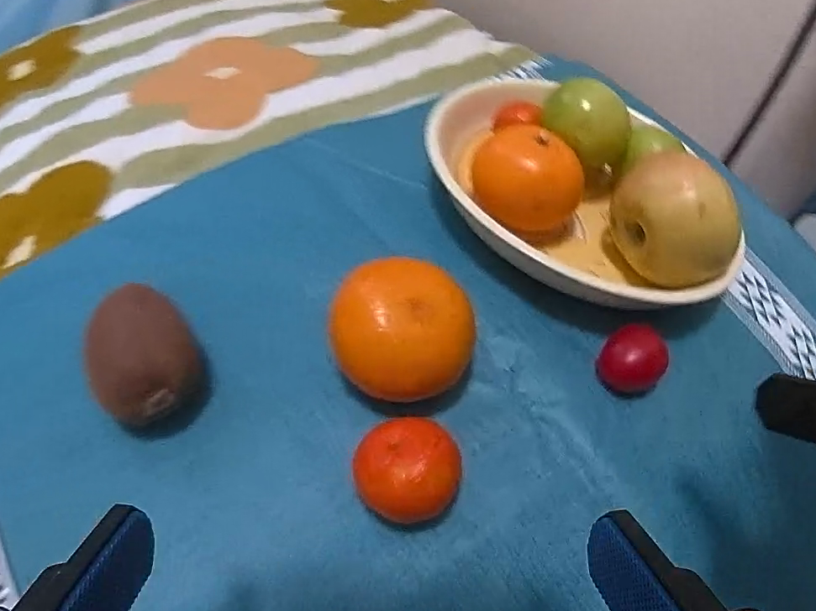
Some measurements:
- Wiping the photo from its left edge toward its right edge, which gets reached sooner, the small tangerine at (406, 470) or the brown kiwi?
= the brown kiwi
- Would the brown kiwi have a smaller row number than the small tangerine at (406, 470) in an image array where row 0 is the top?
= yes
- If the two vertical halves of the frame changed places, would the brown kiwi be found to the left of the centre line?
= no
